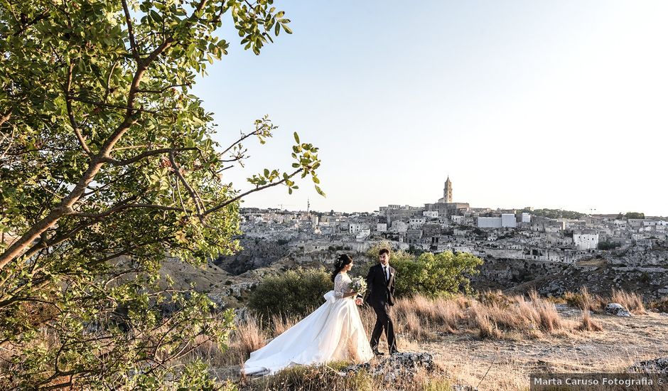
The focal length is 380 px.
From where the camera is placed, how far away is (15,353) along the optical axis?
3.25 m

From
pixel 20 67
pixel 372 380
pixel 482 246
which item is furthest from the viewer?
pixel 482 246

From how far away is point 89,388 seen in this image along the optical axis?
276 centimetres

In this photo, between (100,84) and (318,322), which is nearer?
(100,84)

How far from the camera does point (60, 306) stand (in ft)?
9.23

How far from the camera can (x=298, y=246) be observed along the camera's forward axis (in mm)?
79312

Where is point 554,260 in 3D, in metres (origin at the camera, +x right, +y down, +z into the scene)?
(37.67, 11.10, 64.88)

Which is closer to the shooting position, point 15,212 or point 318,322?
point 15,212

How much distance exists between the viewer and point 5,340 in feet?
9.28

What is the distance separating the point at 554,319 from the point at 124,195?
986cm

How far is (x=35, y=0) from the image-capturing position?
2043 mm

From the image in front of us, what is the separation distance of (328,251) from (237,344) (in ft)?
209

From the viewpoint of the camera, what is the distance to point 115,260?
4980mm

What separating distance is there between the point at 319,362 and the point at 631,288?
1812 inches

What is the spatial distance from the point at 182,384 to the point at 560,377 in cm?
525

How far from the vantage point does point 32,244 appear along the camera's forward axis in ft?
9.40

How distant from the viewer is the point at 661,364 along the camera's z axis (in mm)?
5211

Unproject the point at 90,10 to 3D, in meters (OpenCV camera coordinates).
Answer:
(-1.11, -0.84, 1.73)

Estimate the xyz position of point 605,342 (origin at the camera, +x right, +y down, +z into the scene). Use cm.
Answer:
(580, 314, 813)

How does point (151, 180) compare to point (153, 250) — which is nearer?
point (151, 180)

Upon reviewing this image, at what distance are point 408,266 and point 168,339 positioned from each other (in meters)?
16.7

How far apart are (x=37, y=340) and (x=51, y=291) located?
586 mm

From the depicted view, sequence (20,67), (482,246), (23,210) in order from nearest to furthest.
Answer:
(20,67), (23,210), (482,246)
